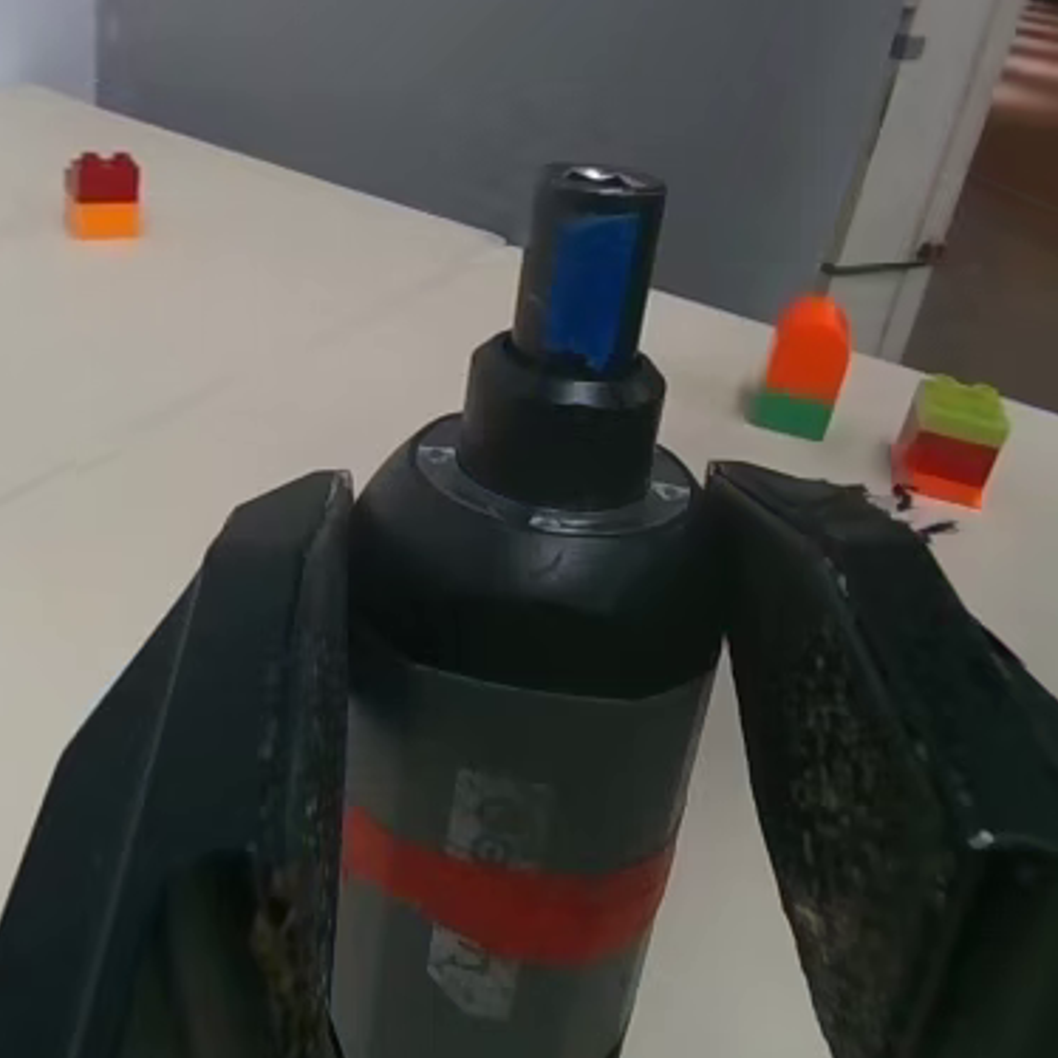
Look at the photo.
The orange block @ 813,349 length? Round it. Write numbers in words.
two inches
width check, the orange block @ 813,349 vs 0.6 inches: is it wider
yes
